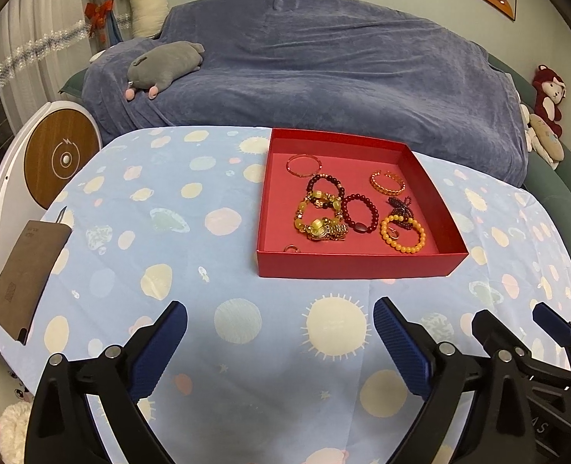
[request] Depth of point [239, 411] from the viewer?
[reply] 15.8 cm
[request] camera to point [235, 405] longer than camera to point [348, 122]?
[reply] No
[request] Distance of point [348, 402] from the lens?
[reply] 16.6 cm
